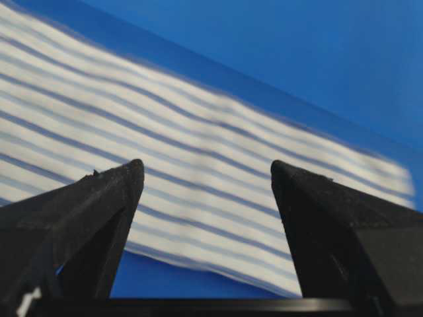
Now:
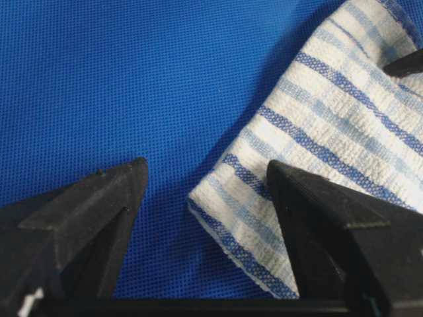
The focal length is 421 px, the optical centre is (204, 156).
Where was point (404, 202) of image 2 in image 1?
[19, 117]
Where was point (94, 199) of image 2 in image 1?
on the gripper
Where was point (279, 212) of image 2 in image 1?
on the gripper
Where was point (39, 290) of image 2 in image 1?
on the gripper
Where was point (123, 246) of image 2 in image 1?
on the gripper
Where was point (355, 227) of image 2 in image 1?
on the gripper
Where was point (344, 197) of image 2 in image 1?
on the gripper
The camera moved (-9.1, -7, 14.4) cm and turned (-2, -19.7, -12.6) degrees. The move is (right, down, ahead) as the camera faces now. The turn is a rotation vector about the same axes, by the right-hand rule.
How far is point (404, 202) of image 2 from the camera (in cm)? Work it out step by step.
In image 1: (19, 117)
Lens distortion: small
With the camera's turn undone = (19, 117) rotated by (2, 19.7, 12.6) degrees = (186, 84)
Shift in x = 186 - 404 = -218 px
Pixels from centre = 186 - 204 = -18 px
Depth = (focal length × move right - pixels from centre × move ahead) / shift = (421 × (-9.1) - (-18) × 14.4) / (-218) = (-3831.1 - (-259.2)) / (-218) = -3571.9 / (-218) = 16.4 cm
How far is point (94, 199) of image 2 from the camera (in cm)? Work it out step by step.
In image 1: it moves with the camera, so can't triangulate
Depth by eye ≈ 11.4 cm
